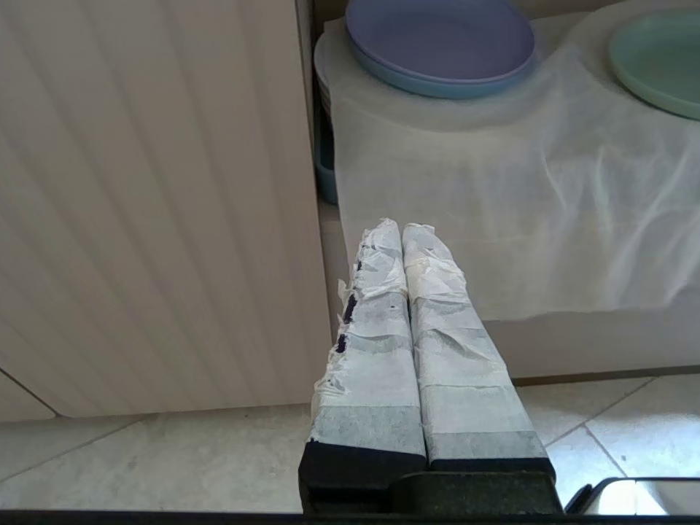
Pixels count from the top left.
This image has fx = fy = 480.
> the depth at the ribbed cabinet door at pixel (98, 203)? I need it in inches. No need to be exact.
15
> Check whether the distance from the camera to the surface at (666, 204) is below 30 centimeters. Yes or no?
No.
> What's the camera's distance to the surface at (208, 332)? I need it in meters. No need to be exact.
0.53
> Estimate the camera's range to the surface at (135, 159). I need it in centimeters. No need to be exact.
35
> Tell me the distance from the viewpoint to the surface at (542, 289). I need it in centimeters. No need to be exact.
50
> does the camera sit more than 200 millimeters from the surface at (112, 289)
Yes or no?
Yes.
